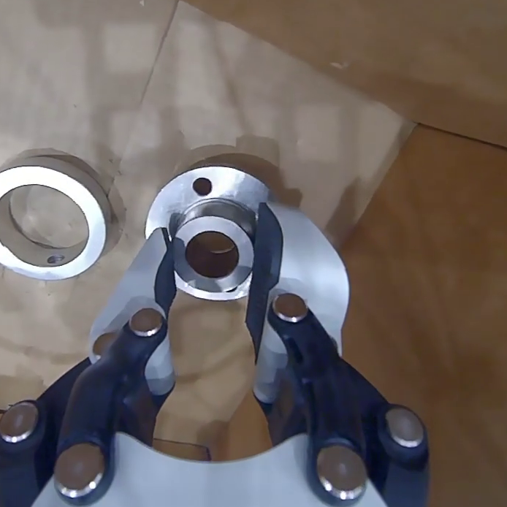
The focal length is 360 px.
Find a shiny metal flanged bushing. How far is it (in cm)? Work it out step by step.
Pixel: (207, 207)
Edge pixels: (188, 293), (218, 165)
Apparent size = √((218 - 188)² + (293 - 165)²) = 131 px
Actual size ≈ 4.9 cm
Depth = focal length · actual size / apparent size = 360 · 4.9 / 131 = 13.5 cm
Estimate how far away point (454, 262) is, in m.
0.123
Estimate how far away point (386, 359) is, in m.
0.137
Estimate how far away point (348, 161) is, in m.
0.164
